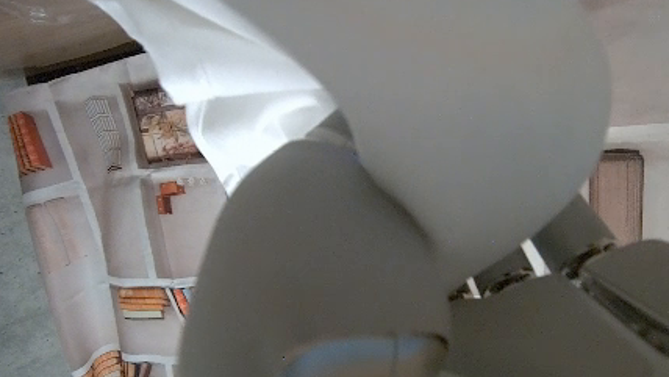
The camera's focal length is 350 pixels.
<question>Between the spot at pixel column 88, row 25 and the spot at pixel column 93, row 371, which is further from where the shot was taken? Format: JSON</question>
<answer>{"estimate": "spot at pixel column 93, row 371"}</answer>
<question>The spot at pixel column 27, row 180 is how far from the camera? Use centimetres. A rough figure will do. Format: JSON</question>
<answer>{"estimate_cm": 78}</answer>
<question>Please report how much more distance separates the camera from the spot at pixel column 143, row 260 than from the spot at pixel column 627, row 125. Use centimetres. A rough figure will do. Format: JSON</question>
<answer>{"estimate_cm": 34}</answer>
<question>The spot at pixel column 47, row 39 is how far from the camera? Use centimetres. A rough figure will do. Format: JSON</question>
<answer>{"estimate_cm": 60}</answer>
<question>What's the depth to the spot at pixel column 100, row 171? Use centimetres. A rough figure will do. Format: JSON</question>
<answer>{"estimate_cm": 74}</answer>
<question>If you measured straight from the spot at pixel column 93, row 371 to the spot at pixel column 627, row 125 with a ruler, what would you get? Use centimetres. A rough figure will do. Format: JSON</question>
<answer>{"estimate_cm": 108}</answer>
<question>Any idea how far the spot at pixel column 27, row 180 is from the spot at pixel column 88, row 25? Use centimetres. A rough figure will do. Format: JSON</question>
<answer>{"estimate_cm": 42}</answer>
